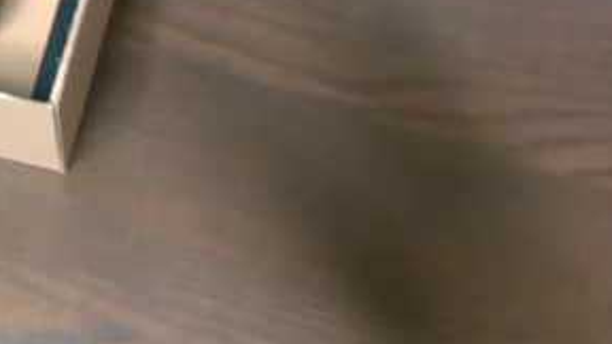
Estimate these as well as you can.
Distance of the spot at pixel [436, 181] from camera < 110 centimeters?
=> Yep
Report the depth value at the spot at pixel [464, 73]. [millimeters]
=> Somewhere near 508 millimeters.
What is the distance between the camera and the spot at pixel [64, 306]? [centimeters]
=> Close to 37.8 centimeters.
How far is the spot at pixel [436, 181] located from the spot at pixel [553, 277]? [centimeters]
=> I'd say 9.4 centimeters.
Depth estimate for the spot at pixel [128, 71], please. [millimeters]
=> Maybe 439 millimeters.
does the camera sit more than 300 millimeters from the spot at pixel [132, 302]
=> Yep
